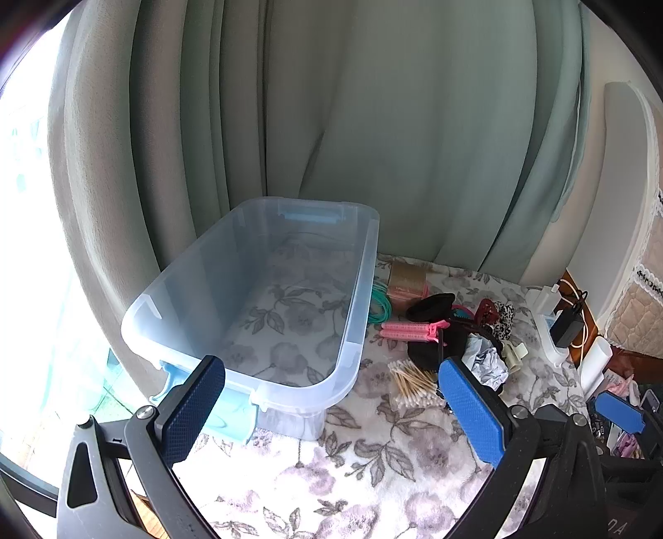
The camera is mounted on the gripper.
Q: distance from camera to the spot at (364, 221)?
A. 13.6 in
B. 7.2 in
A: A
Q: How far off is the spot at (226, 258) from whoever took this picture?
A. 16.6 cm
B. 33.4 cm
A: B
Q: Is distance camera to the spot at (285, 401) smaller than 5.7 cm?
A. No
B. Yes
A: A
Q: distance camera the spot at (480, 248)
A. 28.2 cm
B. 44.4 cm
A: B
